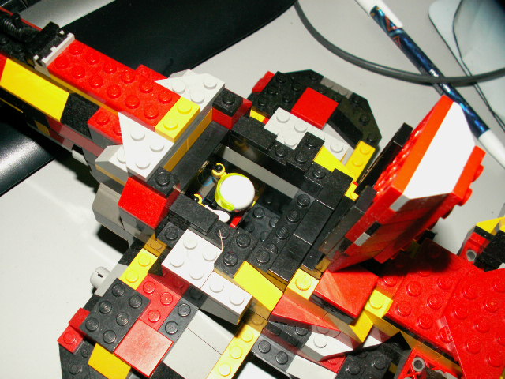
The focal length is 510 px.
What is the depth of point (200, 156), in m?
0.184
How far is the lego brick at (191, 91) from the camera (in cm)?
18.4
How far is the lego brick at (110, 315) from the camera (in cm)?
19.5
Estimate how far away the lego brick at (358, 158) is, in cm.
22.6
